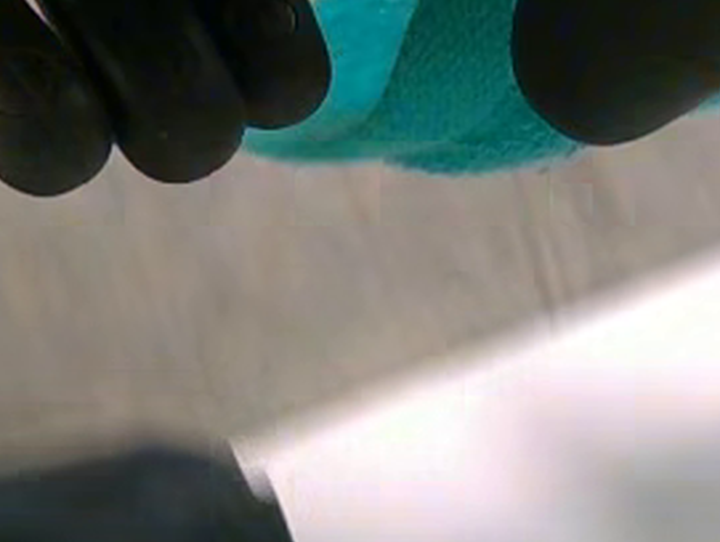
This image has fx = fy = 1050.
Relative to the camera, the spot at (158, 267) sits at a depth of 620 millimetres.
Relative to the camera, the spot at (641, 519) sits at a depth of 484 millimetres.
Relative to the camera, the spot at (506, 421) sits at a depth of 602 millimetres.
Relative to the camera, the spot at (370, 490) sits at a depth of 575 millimetres.
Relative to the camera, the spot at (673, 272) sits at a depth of 715 millimetres.
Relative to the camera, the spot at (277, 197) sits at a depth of 627 millimetres.
